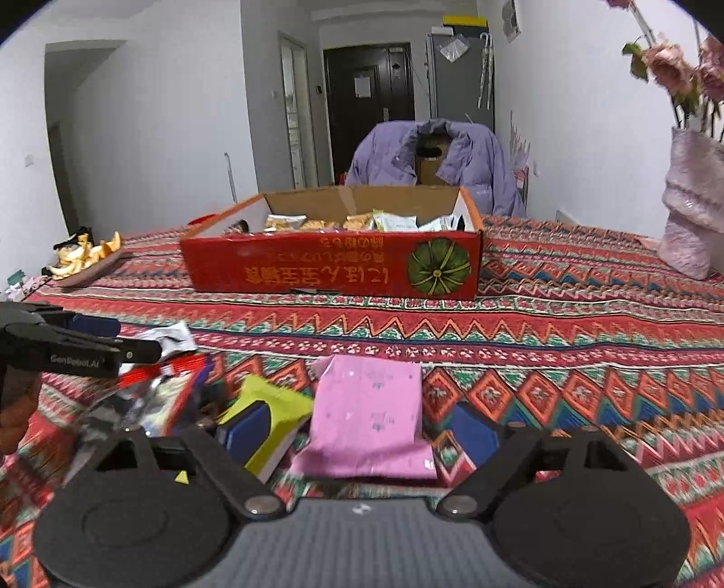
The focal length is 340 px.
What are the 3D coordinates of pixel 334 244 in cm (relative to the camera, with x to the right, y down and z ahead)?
(-2.7, -7.5, 30.1)

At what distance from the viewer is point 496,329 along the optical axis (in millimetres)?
270

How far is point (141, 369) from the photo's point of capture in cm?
22.5

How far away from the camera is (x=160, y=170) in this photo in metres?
2.532

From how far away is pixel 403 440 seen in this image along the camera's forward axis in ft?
0.557

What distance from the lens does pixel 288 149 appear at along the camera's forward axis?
3051 mm

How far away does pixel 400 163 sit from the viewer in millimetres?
1051

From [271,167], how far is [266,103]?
63.2cm

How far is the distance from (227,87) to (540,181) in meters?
2.422

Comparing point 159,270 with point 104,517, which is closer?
point 104,517

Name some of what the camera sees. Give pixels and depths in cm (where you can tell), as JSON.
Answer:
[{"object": "vase", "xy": [691, 211]}, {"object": "pink pack", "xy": [369, 420], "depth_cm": 17.9}]

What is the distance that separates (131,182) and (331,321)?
363.6 cm

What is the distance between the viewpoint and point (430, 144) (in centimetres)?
103.9

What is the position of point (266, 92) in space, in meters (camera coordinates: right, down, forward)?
(-0.874, -2.118, 2.403)

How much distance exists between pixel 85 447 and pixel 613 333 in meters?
0.410

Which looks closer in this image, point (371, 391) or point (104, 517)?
point (104, 517)

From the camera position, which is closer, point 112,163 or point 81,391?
point 81,391

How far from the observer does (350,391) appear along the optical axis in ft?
0.629
